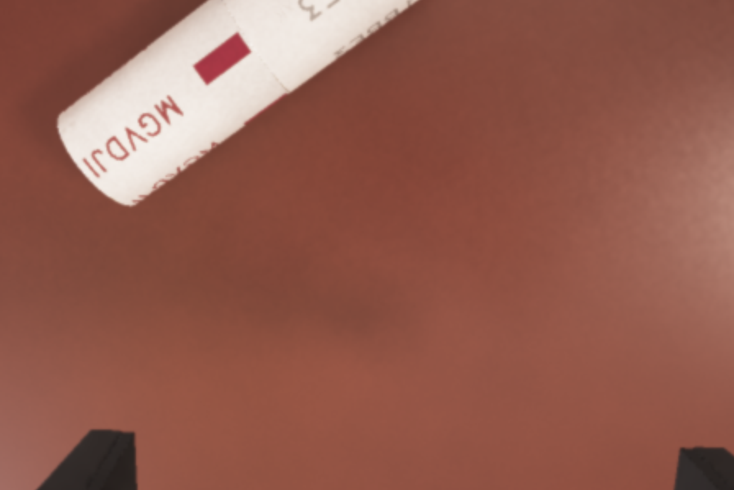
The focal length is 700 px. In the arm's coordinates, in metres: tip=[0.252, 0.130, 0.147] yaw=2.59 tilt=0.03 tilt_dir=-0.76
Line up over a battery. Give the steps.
Battery: pixel (254, 41)
Going straight down, the gripper lands at: (389, 342)
Offset right in the picture: about -0.025 m
Offset up in the picture: about 0.058 m
Picture right, in the arm's axes = (cos(yaw), sin(yaw)) = (cos(2.59), sin(2.59)) = (-0.852, 0.524)
Picture up, in the arm's axes = (-sin(yaw), cos(yaw)) = (-0.524, -0.852)
Move = offset right * picture right + offset up * picture up = -0.025 * (-0.852, 0.524) + 0.058 * (-0.524, -0.852) = (-0.009, -0.063) m
Goal = tip + move = (0.252, 0.130) + (-0.009, -0.063) = (0.243, 0.067) m
Distance to move = sqrt((-0.009)^2 + (-0.063)^2) = 0.064 m
Lined up already (within 0.02 m)? 0.064 >= 0.02, so no
